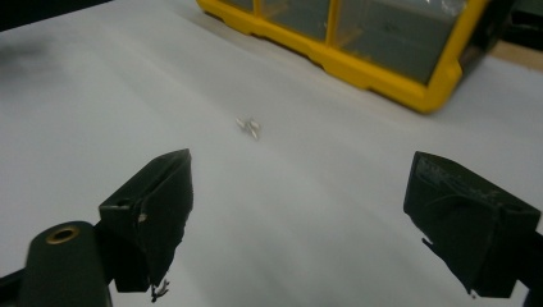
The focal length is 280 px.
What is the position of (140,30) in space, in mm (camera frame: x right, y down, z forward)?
(-201, -190, 426)

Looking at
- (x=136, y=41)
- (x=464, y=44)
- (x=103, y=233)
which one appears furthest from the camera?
(x=136, y=41)

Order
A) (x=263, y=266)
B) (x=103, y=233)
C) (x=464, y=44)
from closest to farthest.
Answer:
(x=103, y=233) < (x=263, y=266) < (x=464, y=44)

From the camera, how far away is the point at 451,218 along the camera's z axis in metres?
0.074

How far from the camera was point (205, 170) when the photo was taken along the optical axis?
0.242 m

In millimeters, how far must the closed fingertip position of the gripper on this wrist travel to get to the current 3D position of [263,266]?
103

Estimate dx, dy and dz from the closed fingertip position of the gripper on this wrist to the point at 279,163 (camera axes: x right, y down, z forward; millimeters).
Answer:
(-1, 2, 133)

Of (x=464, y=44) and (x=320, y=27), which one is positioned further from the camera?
(x=320, y=27)

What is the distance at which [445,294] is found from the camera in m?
0.172

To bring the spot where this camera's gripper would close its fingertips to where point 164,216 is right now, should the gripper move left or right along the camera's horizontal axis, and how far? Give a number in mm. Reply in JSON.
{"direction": "left", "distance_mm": 37}

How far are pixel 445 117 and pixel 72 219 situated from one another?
34.5cm

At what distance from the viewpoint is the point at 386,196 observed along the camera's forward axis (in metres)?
0.219

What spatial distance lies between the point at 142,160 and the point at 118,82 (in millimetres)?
142

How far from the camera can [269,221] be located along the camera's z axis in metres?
0.208

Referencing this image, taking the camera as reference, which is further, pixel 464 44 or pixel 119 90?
pixel 119 90

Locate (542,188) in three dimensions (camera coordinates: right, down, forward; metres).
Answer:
(0.214, 0.028, 0.219)

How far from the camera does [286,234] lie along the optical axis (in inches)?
7.93

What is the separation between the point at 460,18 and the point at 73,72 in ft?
1.383

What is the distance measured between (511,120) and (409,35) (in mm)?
135

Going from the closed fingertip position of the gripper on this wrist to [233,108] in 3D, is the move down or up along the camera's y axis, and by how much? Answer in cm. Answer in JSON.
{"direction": "up", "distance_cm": 5.5}

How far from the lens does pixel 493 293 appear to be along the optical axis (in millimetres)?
67

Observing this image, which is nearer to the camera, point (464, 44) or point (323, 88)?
point (464, 44)

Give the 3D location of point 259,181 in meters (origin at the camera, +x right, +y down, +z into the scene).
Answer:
(-0.010, 0.023, 0.233)

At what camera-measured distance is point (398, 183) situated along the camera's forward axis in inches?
8.93

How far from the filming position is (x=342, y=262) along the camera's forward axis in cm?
18.6

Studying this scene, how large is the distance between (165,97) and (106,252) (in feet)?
0.891

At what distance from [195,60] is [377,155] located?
0.839 feet
